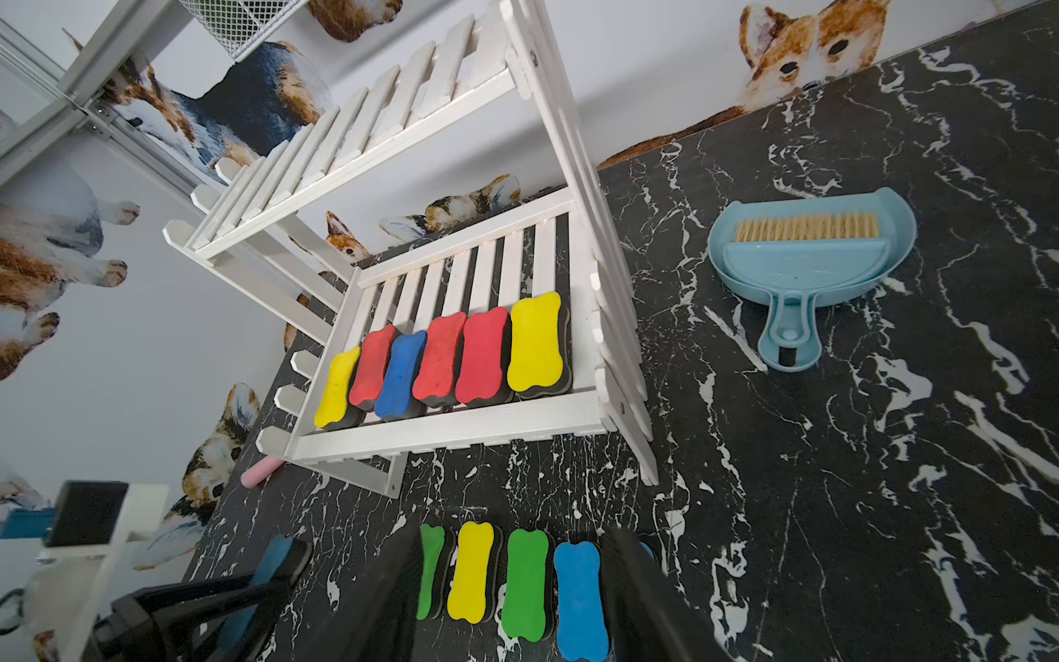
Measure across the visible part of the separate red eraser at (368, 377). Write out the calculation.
True size ≈ 6.9 cm
Opposite edges: (360, 408), (381, 329)
Apparent size = √((381 − 360)² + (408 − 329)²) = 82 px
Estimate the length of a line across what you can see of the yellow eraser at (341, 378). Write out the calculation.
True size ≈ 6.6 cm
Opposite edges: (327, 424), (350, 350)
Apparent size = √((350 − 327)² + (424 − 350)²) = 77 px
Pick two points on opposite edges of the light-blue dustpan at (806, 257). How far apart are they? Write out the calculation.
True size ≈ 14.4 cm
Opposite edges: (742, 203), (854, 297)
Apparent size = √((854 − 742)² + (297 − 203)²) = 146 px
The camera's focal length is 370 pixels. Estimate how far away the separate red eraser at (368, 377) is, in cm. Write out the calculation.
Depth = focal length × true size / apparent size = 370 × 6.9 / 82 = 31.1 cm
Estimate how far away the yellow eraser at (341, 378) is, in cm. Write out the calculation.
Depth = focal length × true size / apparent size = 370 × 6.6 / 77 = 31.7 cm
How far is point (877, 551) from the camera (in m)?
0.233
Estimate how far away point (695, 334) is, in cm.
35.8
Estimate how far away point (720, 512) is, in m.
0.281
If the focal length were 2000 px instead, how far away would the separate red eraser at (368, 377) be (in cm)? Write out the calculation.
Depth = focal length × true size / apparent size = 2000 × 6.9 / 82 = 168.3 cm
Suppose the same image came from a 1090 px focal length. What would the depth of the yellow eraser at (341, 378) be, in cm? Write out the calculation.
Depth = focal length × true size / apparent size = 1090 × 6.6 / 77 = 93.4 cm
